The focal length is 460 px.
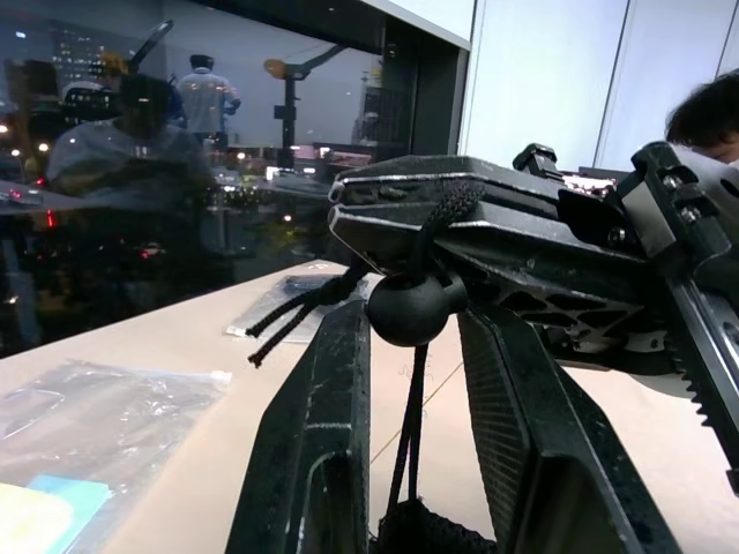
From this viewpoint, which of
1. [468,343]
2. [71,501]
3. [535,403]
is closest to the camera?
[535,403]

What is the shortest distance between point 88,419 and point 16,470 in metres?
0.06

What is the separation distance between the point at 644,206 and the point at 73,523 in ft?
1.10

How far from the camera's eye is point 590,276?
0.341 feet

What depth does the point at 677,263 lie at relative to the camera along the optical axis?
0.325ft

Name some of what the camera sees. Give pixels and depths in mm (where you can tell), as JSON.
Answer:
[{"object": "cord", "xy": [415, 406]}, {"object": "smooth plastic toggle", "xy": [411, 308], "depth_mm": 90}]

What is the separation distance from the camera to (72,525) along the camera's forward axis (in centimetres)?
26.8

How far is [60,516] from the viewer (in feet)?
0.89

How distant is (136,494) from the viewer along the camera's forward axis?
0.977 feet

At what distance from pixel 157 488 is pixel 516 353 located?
31.5cm

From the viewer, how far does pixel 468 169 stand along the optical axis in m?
0.10

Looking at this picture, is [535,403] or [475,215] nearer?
[535,403]

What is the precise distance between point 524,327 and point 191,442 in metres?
0.34

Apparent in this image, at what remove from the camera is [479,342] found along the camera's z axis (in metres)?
0.08

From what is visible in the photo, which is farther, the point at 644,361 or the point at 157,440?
the point at 157,440

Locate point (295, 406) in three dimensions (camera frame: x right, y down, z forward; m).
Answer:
(-0.011, 0.019, 0.066)

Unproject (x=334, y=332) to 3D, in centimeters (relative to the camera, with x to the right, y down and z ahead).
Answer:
(-0.7, 1.0, 8.1)

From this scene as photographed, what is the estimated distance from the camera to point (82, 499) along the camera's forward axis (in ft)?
0.94
